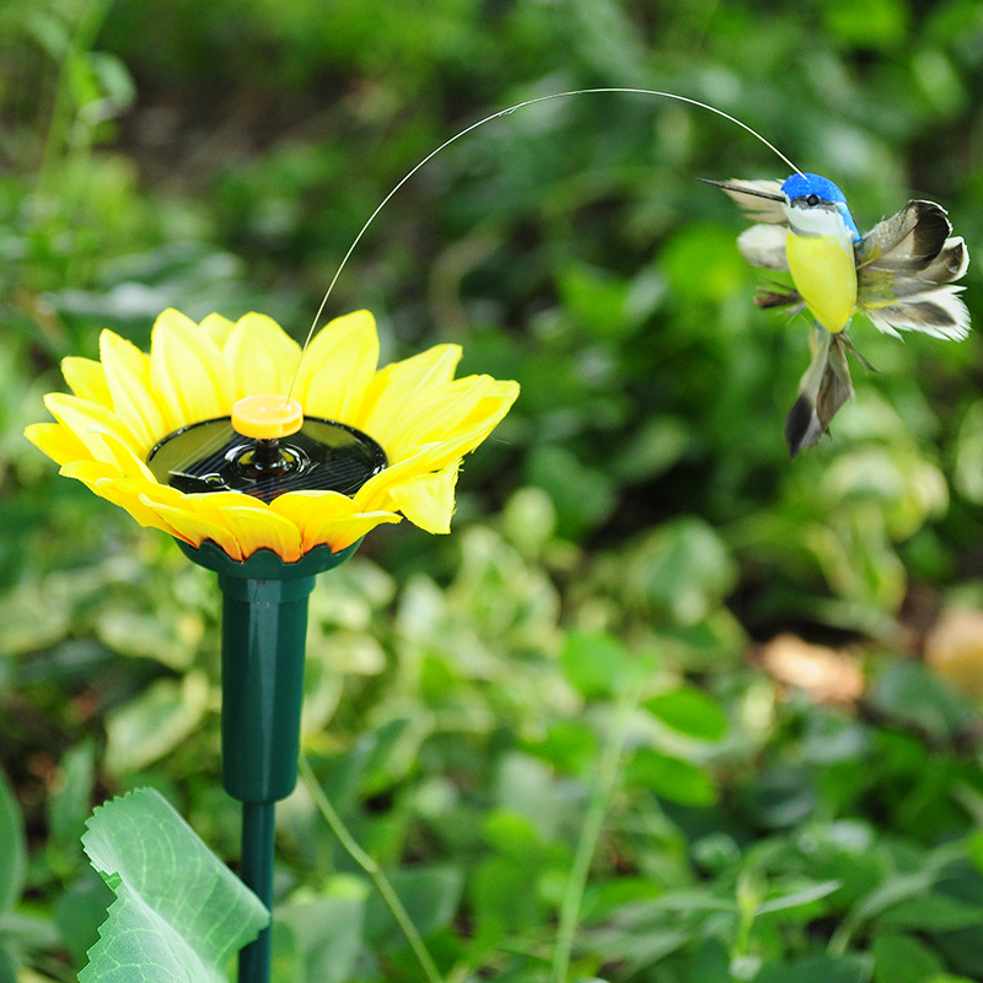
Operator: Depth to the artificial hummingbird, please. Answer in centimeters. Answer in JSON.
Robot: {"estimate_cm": 54.9}
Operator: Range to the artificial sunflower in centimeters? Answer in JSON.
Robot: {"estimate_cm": 61.5}
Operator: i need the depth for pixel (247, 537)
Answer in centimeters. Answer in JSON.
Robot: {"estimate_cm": 53.7}
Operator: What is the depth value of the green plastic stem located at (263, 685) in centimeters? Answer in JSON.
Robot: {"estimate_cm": 57.4}
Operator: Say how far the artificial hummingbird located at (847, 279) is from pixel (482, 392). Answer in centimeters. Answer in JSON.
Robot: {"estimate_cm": 12.6}
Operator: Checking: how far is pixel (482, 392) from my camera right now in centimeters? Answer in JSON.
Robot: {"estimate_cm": 56.8}
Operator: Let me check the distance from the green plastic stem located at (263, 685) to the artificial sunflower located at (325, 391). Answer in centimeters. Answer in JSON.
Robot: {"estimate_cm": 11.2}
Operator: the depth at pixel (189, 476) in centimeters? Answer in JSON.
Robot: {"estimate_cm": 55.2}
